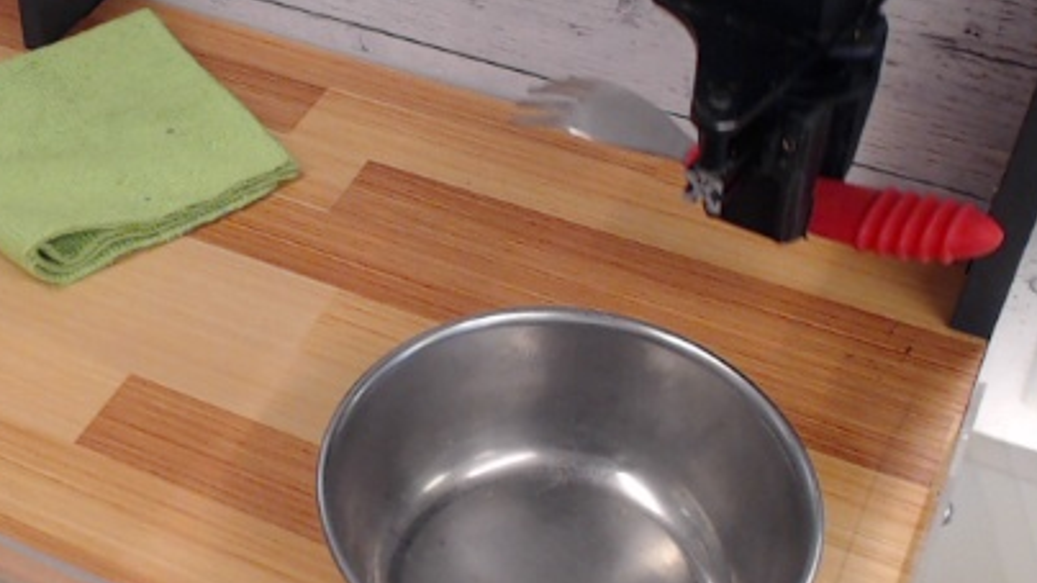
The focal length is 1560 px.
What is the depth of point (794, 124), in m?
0.376
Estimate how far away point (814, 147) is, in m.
0.387
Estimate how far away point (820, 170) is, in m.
0.431
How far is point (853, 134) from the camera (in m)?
0.420
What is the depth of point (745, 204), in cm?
41.5
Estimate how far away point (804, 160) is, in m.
0.384
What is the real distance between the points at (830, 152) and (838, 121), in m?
0.011
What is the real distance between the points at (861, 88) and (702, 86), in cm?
6.5
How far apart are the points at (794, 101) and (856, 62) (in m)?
0.033
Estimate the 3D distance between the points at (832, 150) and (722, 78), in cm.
7.3
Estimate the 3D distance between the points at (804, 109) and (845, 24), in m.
0.022
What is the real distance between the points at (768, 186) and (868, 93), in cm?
3.9
